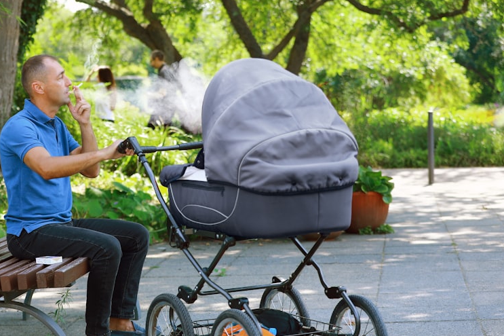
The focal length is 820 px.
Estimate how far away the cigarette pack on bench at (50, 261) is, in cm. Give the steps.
Edges: (35, 260), (63, 260)
True size ≈ 14.8 cm
Size in the image = 63 - 35 = 28 px
Depth = focal length * true size / size in the image = 820 * 14.8 / 28 = 433.4 cm
